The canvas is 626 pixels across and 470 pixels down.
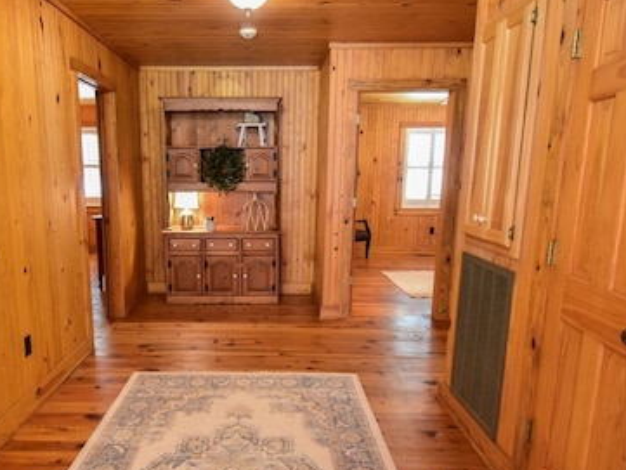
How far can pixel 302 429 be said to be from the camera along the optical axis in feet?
8.70

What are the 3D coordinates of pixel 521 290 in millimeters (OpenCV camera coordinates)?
(928, 262, 2297)

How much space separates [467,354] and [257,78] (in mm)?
4000

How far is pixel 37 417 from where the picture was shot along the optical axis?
263cm

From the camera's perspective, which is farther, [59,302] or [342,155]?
[342,155]

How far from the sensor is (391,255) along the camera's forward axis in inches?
335

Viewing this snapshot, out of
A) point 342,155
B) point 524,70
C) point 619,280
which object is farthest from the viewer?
point 342,155

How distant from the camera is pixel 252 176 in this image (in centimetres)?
553

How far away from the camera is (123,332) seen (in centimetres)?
419

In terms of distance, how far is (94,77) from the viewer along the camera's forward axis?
3861 mm

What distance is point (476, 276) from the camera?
2.75 meters

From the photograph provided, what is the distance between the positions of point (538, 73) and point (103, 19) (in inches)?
119

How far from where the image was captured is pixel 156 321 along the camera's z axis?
452 centimetres

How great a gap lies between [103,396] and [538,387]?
2512 millimetres

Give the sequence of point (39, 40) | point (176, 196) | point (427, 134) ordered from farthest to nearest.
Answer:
point (427, 134), point (176, 196), point (39, 40)

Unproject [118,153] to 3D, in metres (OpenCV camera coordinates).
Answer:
(-1.88, -0.78, 4.44)

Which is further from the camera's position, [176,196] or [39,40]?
[176,196]

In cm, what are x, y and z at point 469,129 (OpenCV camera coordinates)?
(88, -60, 296)

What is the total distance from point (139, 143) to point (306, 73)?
207cm

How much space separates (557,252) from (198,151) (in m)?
4.20

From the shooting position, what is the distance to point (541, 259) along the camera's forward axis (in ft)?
7.04

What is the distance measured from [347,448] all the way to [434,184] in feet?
22.9

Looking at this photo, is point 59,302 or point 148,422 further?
point 59,302
